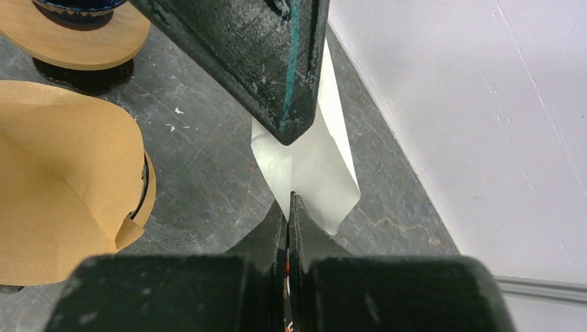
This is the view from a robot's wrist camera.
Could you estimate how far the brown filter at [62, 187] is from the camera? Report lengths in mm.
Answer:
About 212 mm
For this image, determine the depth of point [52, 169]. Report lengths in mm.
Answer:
About 207 mm
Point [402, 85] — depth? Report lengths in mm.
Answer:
About 568 mm
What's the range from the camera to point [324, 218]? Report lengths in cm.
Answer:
About 14.1 cm
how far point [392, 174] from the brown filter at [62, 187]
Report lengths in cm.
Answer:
About 51.4 cm
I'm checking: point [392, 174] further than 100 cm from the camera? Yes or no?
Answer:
No
